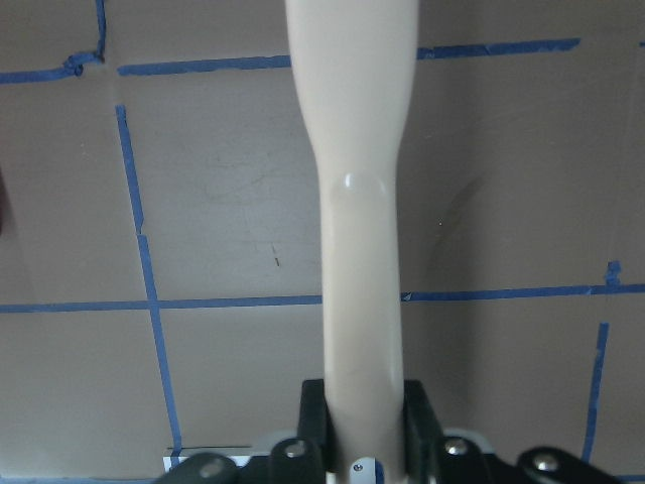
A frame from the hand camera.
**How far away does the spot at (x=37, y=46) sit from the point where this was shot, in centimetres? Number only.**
42.2

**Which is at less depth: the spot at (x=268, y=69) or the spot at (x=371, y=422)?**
spot at (x=371, y=422)

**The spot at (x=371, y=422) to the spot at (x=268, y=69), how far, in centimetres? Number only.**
36.0

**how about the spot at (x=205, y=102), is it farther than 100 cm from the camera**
no

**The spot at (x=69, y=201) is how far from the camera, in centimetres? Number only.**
47.1

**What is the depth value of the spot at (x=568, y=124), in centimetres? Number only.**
43.2

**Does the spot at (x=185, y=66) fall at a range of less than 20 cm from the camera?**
no

